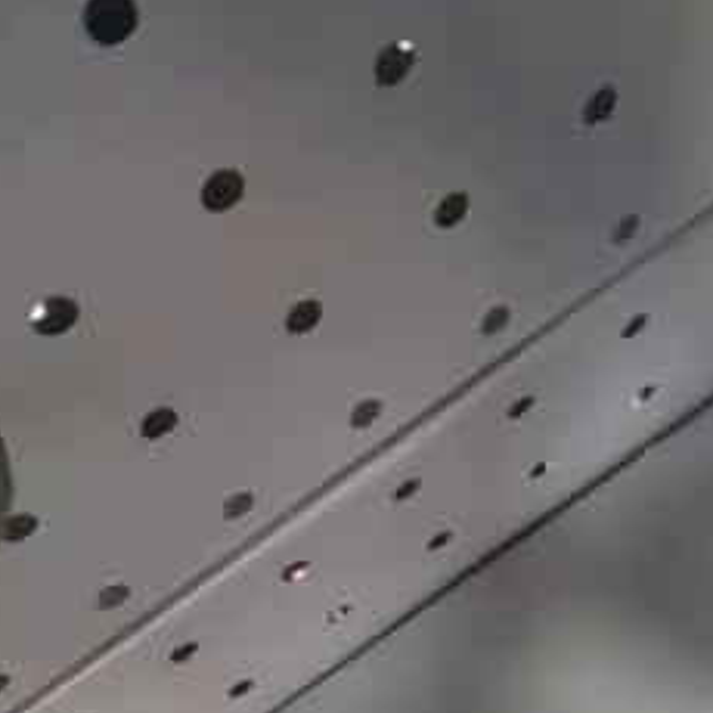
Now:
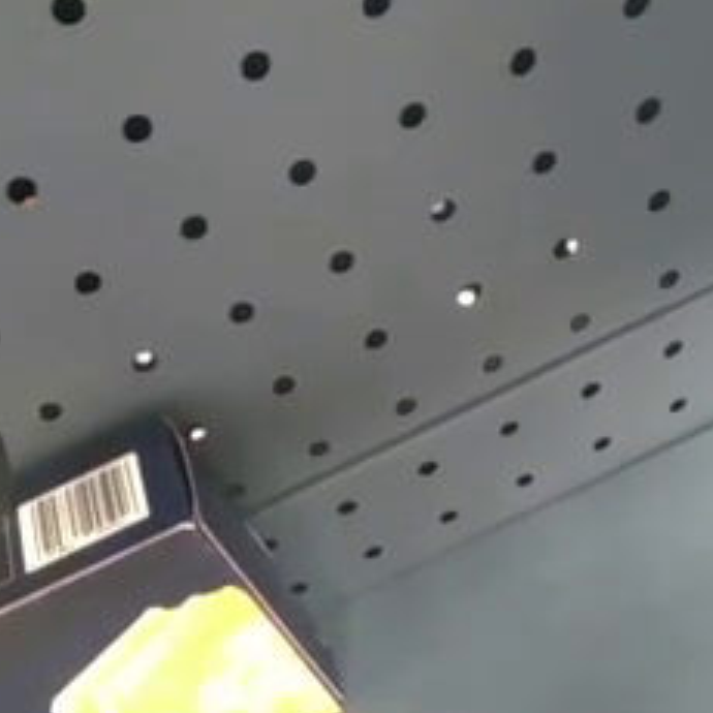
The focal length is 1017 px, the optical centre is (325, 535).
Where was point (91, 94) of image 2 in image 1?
out of view
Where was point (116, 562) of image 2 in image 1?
out of view
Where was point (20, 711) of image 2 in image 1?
out of view
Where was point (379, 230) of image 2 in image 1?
out of view
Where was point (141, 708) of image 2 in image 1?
out of view
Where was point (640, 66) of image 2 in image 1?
out of view
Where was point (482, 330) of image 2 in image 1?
out of view
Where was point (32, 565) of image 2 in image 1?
out of view
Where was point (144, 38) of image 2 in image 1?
out of view
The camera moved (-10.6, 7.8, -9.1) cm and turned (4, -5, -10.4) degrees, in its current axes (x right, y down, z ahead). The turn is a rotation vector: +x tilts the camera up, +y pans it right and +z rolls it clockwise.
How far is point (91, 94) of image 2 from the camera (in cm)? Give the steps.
In image 1: out of view, so can't triangulate
Depth by eye ≈ 17.1 cm
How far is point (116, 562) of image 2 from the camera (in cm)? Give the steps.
In image 1: out of view, so can't triangulate
Depth by eye ≈ 20.5 cm
